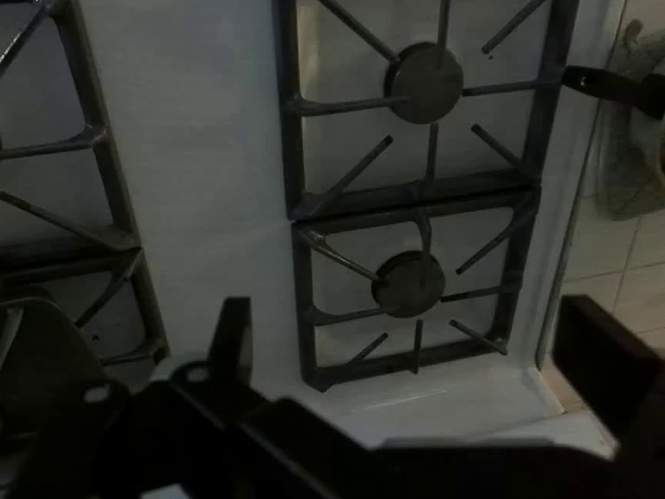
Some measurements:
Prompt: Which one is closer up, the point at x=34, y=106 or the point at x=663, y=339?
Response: the point at x=34, y=106

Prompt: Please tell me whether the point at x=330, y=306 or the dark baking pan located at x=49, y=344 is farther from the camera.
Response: the point at x=330, y=306

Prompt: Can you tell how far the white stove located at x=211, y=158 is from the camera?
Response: 49.3 cm

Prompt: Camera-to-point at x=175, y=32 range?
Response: 43.1 cm

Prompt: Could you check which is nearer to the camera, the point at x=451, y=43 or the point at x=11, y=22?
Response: the point at x=11, y=22

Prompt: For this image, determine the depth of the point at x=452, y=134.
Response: 54.3 cm

